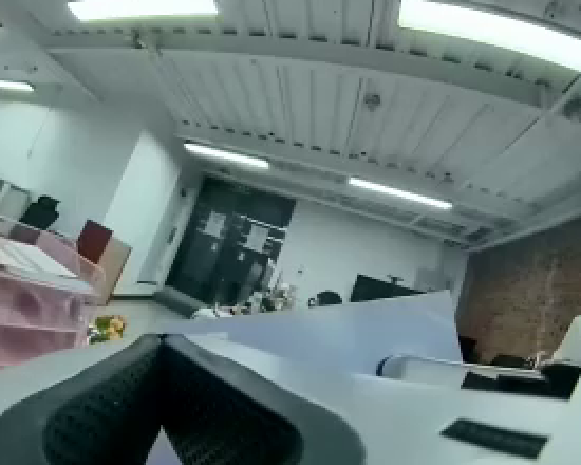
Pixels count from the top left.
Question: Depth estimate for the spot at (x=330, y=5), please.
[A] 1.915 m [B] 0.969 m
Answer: A

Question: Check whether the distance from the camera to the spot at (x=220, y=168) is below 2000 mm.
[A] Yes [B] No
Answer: B

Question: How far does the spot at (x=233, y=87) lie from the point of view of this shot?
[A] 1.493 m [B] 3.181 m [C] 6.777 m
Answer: B

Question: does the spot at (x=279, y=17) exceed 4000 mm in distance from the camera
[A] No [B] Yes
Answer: A

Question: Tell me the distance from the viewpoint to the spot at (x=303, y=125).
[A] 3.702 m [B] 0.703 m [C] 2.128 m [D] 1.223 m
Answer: A

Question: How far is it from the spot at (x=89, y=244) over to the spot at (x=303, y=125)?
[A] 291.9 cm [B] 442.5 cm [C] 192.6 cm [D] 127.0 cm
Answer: A

